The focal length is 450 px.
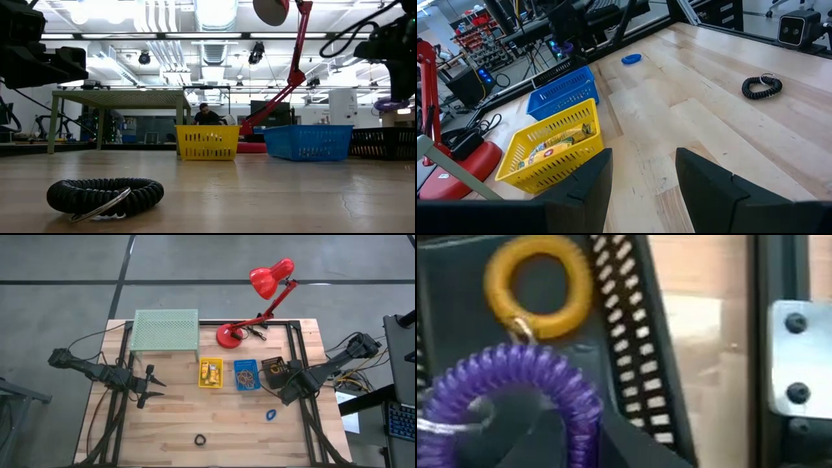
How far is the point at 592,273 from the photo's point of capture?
222 mm

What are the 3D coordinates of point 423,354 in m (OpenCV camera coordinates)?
(-0.092, 0.001, 0.197)

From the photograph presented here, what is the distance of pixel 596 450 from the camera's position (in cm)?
10.1

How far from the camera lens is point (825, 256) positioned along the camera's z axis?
0.246 meters

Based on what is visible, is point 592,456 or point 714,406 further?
point 714,406

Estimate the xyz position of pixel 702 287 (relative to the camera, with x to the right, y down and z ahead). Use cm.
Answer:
(3.7, -3.1, 23.3)

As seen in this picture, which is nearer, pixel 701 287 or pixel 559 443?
pixel 559 443

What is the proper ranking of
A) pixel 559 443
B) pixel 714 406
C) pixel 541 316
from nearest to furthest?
pixel 559 443 → pixel 541 316 → pixel 714 406

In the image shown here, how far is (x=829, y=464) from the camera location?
16.7cm

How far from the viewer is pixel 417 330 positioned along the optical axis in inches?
7.78

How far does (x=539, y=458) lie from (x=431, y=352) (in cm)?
14.5

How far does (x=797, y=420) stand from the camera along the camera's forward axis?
0.201m

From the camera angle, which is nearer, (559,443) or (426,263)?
(559,443)

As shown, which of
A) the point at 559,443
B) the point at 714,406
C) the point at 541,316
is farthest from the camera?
the point at 714,406

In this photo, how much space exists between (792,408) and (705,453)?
43 mm

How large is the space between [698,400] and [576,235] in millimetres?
98

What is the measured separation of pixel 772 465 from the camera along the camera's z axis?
0.207 meters

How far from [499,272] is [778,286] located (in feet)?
0.411

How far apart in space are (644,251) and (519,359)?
8.6 cm

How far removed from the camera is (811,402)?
0.204 metres

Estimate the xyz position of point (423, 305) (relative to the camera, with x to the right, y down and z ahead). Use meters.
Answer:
(-0.095, -0.022, 0.204)

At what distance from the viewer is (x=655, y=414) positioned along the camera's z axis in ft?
0.595

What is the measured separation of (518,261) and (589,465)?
0.451 ft
